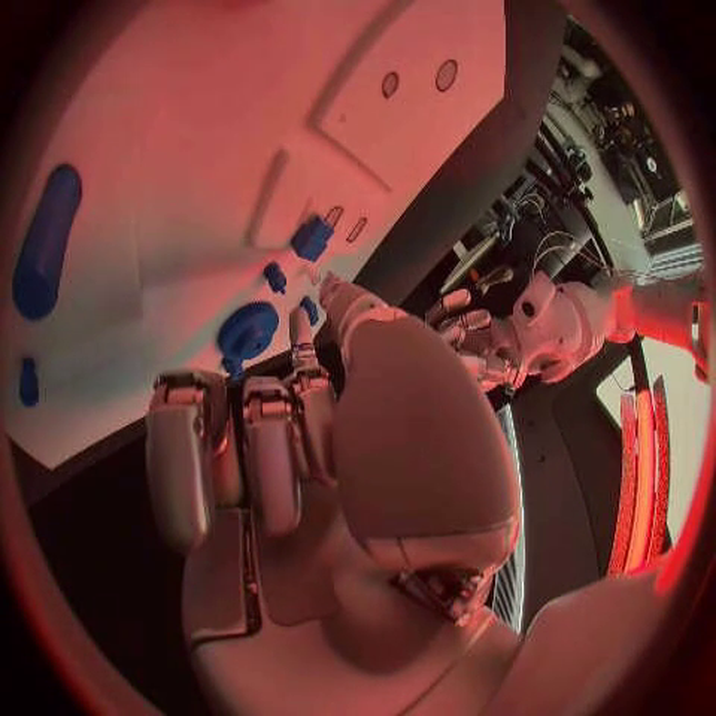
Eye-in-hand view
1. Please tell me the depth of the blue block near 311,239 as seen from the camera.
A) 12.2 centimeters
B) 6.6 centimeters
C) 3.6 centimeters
A) 12.2 centimeters
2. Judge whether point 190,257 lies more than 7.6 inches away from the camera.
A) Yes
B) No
B) No
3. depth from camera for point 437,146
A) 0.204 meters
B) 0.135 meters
B) 0.135 meters
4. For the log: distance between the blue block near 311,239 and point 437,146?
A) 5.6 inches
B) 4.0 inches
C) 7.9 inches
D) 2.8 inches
A) 5.6 inches
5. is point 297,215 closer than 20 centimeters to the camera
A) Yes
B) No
A) Yes
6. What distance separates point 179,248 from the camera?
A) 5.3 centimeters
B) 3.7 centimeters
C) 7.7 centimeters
C) 7.7 centimeters
